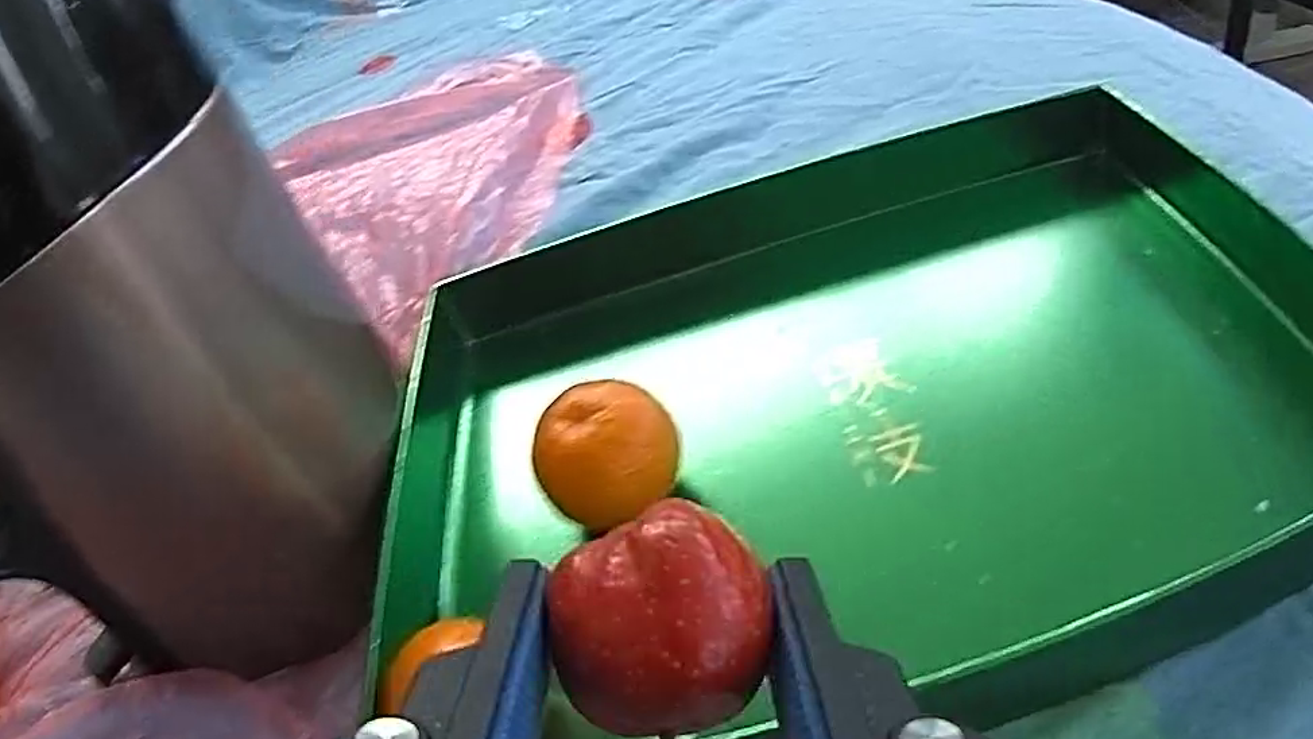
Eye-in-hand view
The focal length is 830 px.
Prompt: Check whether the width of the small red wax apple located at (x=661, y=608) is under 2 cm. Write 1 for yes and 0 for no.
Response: 0

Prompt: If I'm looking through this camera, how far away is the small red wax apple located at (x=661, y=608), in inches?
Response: Roughly 4.0 in

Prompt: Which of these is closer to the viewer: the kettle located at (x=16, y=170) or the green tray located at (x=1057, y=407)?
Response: The kettle

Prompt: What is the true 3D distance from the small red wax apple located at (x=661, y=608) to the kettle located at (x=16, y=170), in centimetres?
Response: Roughly 17.3 cm

